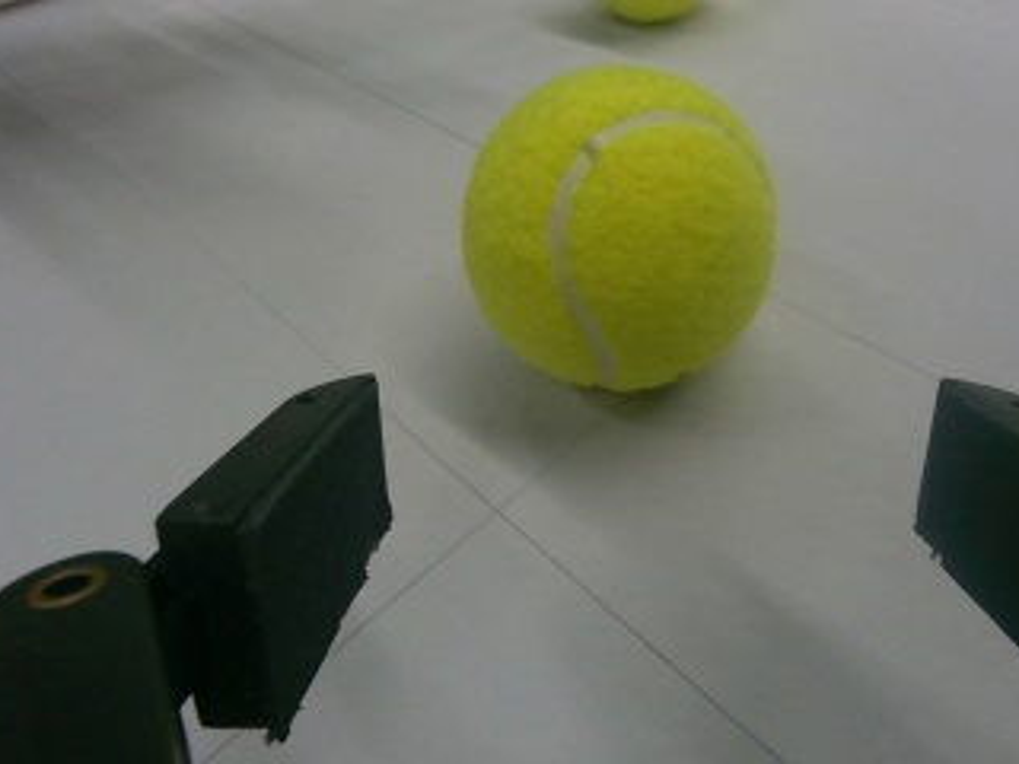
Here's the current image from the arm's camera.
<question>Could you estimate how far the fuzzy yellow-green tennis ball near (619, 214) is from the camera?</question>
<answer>Around 11.9 centimeters.</answer>
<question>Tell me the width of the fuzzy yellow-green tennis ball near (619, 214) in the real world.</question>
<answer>Around 6.0 centimeters.</answer>
